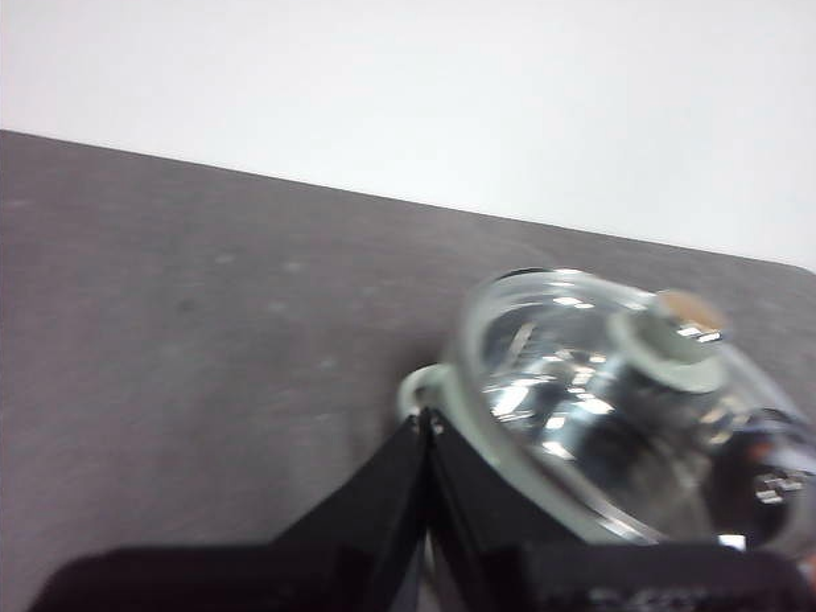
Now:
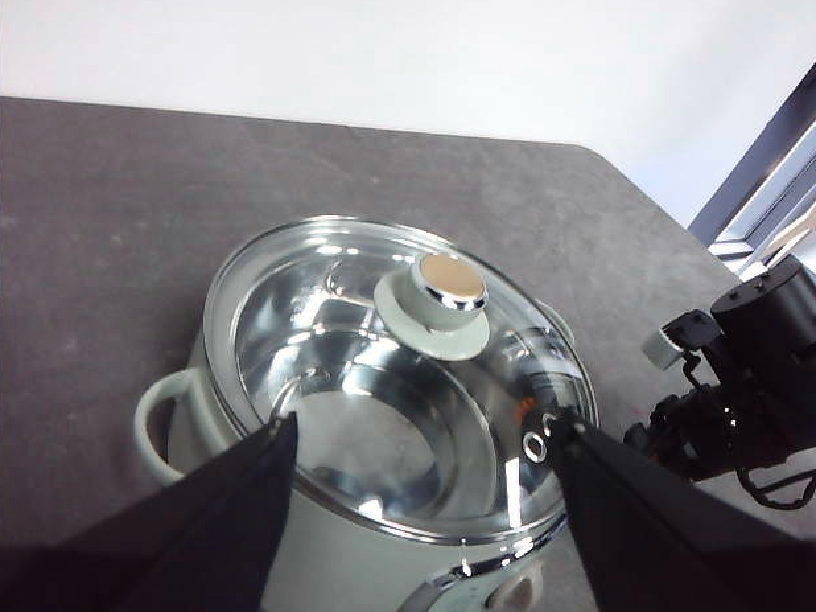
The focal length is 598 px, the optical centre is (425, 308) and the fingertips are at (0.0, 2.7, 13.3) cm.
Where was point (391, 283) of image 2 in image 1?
[629, 318]
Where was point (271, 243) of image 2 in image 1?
[514, 284]
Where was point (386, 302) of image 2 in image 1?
[625, 330]
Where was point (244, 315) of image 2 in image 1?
[489, 334]
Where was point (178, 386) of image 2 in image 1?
[434, 376]
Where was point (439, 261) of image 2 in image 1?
[680, 299]
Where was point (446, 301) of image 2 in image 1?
[685, 333]
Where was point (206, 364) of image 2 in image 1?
[458, 361]
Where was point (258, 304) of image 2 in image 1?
[499, 333]
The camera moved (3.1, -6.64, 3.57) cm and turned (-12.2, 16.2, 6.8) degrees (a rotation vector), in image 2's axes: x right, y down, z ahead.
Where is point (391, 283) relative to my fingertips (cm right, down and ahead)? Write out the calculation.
In image 1: (629, 318)
Lens distortion: small
Without the rotation = (629, 318) rotated by (12.2, -16.2, -6.8) degrees = (447, 178)
Disparity in y = 178 - 283 = -105 px
Pixels from centre = 178 - 308 = -130 px
Depth = (focal length · move down - pixels from centre · move ahead) / disparity = (598 · (-6.64) - (-130) · 3.57) / (-105) = (-3970.72 - (-464.1)) / (-105) = -3506.62 / (-105) = 33.4 cm
Right of the camera = (x - centre x) · depth / focal length = (391 - 425) · 33.4 / 598 = -1.9 cm
Down from the camera = (y - centre y) · depth / focal length = (283 - 308) · 33.4 / 598 = -1.4 cm
From the fingertips = (right, down, depth) - fingertips = (-1.9, -1.4, 33.4) - (0.0, 2.7, 13.3) = (-1.9, -4.1, 20.1) cm
Would closing now pinch that exact spot? no
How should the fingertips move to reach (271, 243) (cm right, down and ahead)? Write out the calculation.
In image 1: (514, 284)
Lens distortion: small
Without the rotation = (514, 284) rotated by (12.2, -16.2, -6.8) degrees = (332, 152)
Disparity in y = 152 - 243 = -91 px
Pixels from centre = 152 - 308 = -156 px
Depth = (focal length · move down - pixels from centre · move ahead) / disparity = (598 · (-6.64) - (-156) · 3.57) / (-91) = (-3970.72 - (-556.92)) / (-91) = -3413.8 / (-91) = 37.5 cm
Right of the camera = (x - centre x) · depth / focal length = (271 - 425) · 37.5 / 598 = -9.7 cm
Down from the camera = (y - centre y) · depth / focal length = (243 - 308) · 37.5 / 598 = -4.1 cm
From the fingertips = (right, down, depth) - fingertips = (-9.7, -4.1, 37.5) - (0.0, 2.7, 13.3) = (-9.7, -6.8, 24.2) cm
Would closing now pinch that exact spot? no
